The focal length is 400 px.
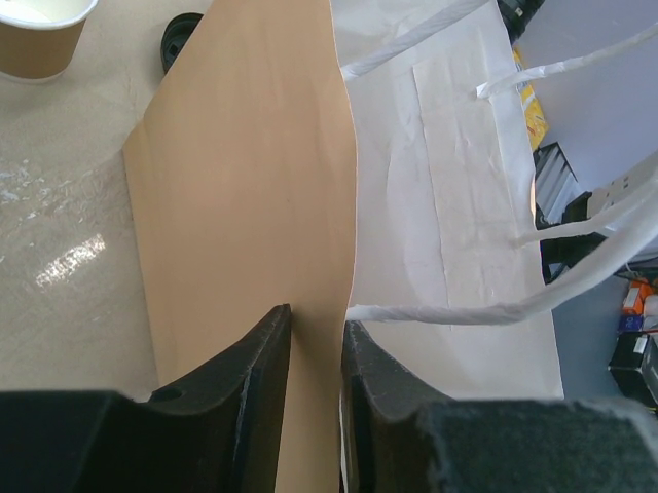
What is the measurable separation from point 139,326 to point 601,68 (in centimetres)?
82.4

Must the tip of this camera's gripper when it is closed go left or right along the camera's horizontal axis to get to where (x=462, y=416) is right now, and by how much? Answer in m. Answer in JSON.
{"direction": "right", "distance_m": 0.019}

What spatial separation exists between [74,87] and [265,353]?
333 millimetres

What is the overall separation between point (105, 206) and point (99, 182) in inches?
0.81

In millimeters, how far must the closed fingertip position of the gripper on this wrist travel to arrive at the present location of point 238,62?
107

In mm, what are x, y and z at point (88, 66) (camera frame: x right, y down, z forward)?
(-205, -152, 329)

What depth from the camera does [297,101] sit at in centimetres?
13.7

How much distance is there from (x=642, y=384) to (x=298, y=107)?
894mm

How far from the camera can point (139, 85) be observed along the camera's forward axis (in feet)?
1.150

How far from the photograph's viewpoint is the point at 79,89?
1.057ft

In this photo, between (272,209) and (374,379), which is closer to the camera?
(374,379)

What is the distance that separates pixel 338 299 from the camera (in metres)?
0.125

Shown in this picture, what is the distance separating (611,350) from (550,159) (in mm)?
403

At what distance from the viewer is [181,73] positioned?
21.0cm

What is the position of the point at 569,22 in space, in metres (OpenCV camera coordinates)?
(0.402, -0.392, 0.682)

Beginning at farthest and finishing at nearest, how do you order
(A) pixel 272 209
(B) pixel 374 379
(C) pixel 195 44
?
(C) pixel 195 44 > (A) pixel 272 209 > (B) pixel 374 379

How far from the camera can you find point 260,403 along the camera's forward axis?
0.089 m

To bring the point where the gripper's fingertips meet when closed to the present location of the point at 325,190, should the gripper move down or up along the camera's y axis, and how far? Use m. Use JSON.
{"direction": "up", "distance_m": 0.044}

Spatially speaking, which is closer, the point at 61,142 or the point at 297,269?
the point at 297,269

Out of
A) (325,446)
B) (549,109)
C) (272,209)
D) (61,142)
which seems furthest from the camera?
(549,109)

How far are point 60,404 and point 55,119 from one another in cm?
35.6

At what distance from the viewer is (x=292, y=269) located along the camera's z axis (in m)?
0.145

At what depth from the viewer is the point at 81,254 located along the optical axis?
30.4 centimetres

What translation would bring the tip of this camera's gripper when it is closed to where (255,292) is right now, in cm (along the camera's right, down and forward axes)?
(-2.5, -0.7, 2.0)

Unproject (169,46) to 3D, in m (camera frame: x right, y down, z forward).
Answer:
(-0.152, -0.186, 0.363)

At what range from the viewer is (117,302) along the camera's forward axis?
1.027 feet

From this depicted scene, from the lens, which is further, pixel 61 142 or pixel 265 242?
pixel 61 142
